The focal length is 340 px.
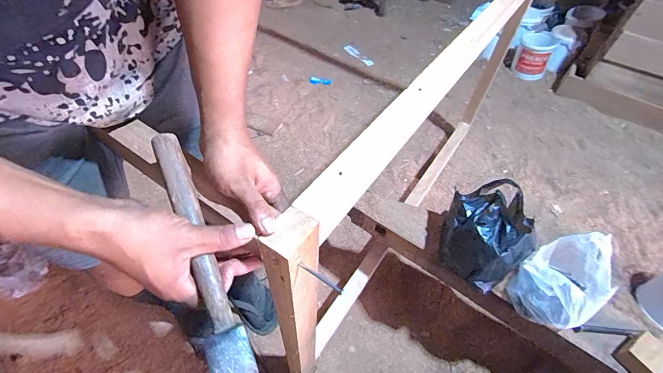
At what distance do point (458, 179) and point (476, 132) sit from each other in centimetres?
30.3

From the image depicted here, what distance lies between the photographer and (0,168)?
26.5 centimetres

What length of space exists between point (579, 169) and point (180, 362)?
1.574m

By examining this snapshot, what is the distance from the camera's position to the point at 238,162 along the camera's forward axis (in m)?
0.360

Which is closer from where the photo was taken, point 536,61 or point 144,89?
point 144,89

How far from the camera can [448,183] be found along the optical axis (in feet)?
4.446

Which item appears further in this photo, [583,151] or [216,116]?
[583,151]

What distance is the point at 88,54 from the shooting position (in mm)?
348

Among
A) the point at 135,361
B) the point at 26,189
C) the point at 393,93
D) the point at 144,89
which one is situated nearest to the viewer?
the point at 26,189

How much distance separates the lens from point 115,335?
94.0 centimetres

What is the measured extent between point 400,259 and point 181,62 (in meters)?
0.882

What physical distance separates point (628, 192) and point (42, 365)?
6.365 ft

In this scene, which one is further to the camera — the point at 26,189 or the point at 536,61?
the point at 536,61

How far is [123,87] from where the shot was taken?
402mm

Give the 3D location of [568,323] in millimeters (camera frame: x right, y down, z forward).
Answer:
(422, 244, 598)

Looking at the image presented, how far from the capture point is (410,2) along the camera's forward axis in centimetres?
253.7

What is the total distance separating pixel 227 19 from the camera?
0.325 m

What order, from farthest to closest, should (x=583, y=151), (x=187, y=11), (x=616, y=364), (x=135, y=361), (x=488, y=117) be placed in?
(x=488, y=117) → (x=583, y=151) → (x=135, y=361) → (x=616, y=364) → (x=187, y=11)

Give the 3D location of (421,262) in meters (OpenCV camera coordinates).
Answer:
(0.216, 0.181, 0.800)

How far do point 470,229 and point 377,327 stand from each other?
46.8cm

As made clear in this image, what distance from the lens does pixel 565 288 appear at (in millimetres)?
576

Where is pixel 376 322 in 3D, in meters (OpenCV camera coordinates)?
(0.130, 0.397, 0.979)

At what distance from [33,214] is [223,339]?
0.180 meters
